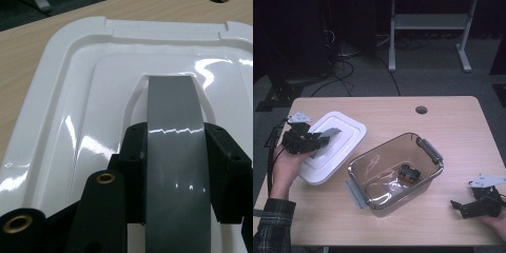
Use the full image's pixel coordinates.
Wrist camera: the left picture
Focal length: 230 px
**Question:** what is distance between the lid @ (61, 106) and the surface at (10, 158)
I need it in mm. Number only.
**Answer:** 44

**Question:** Is the surface at (230, 157) more in the foreground than the lid @ (61, 106)?
**Answer:** Yep

**Question:** What distance is the surface at (26, 120) from the camera at? I need it in mm. Number only.
**Answer:** 122

**Question:** Looking at this photo, what's the depth of the surface at (74, 178)? I need it in mm. Number only.
**Answer:** 107

**Question:** Find the depth of the surface at (31, 196). I need it in mm. Number only.
**Answer:** 100

**Question:** What is the depth value of the surface at (10, 158)? I need it in mm. Number only.
**Answer:** 106

**Question:** Which object lies further away from the lens, the surface at (181, 221) or the surface at (82, 154)?
**Answer:** surface at (82, 154)

